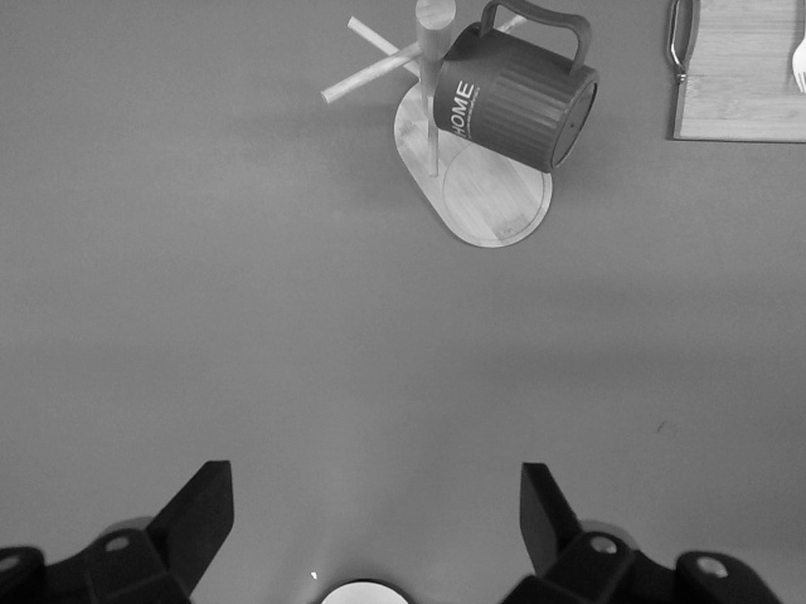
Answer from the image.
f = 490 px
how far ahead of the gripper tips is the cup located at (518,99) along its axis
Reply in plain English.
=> Approximately 18.9cm.
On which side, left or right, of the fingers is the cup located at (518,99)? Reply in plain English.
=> Looks like right.
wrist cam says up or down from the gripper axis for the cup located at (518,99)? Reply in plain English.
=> In the picture, up.
